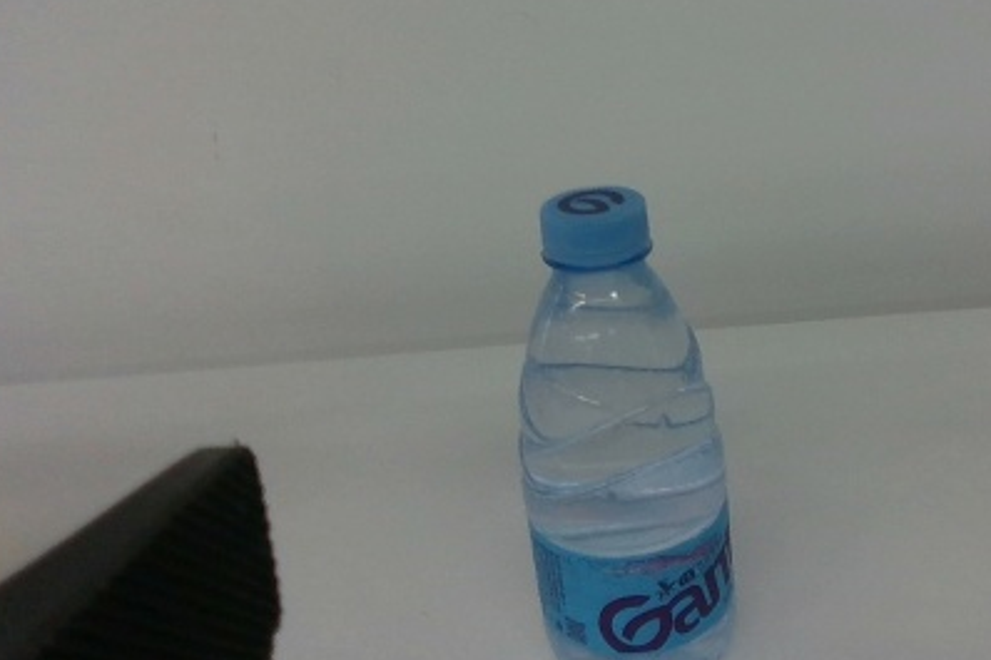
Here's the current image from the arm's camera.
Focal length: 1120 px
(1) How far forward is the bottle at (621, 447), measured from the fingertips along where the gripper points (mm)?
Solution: Something like 180 mm.
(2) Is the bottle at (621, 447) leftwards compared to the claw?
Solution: yep
